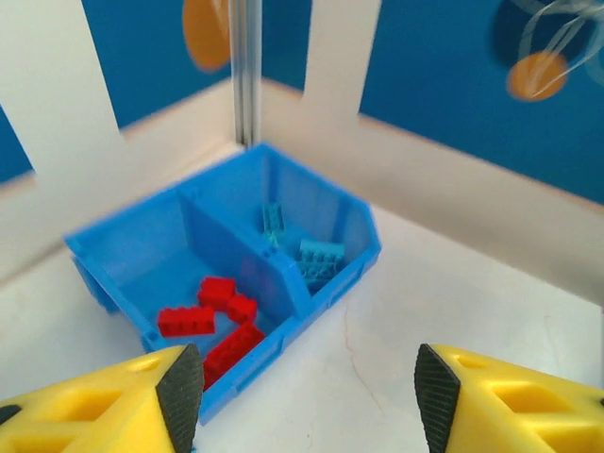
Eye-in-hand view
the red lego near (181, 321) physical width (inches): 1.3
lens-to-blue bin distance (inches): 19.4
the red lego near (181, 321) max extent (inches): 2.5
